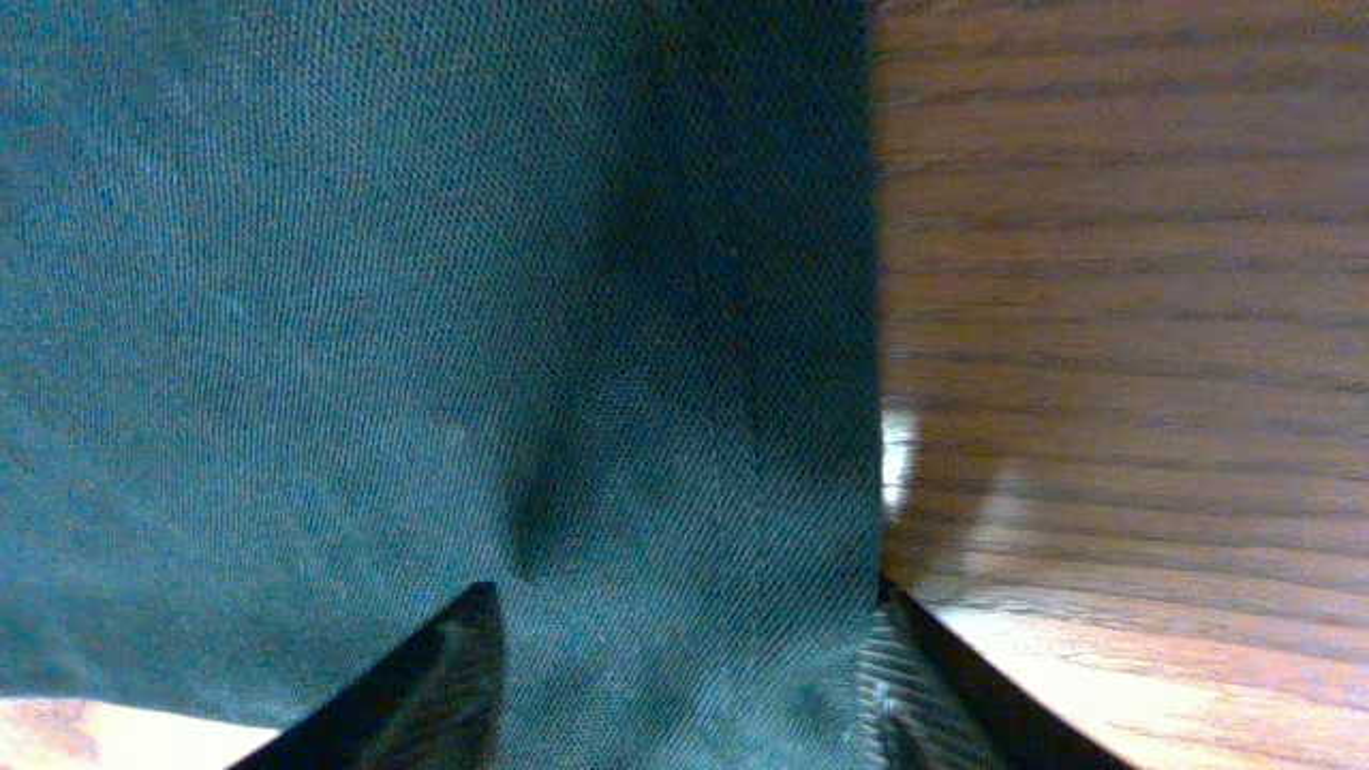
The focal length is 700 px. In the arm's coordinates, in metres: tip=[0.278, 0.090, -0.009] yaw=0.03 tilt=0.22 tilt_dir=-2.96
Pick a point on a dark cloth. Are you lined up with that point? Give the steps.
Dark cloth: at (439, 247)
Going straight down, the gripper lands at: (682, 617)
Offset right in the picture ≈ -0.030 m
Offset up in the picture ≈ 0.051 m
Picture right, in the arm's axes = (cos(yaw), sin(yaw)) = (cos(0.03), sin(0.03)) = (1.000, 0.030)
Picture up, in the arm's axes = (-sin(yaw), cos(yaw)) = (-0.030, 1.000)
Move = offset right × picture right + offset up × picture up = -0.030 × (1.000, 0.030) + 0.051 × (-0.030, 1.000) = (-0.032, 0.050) m
Target = tip + move = (0.278, 0.090) + (-0.032, 0.050) = (0.246, 0.140) m
Length of the move = √((-0.032)² + 0.050²) = 0.059 m
Lined up (within 0.02 m)? 0.059 ≥ 0.02, so no
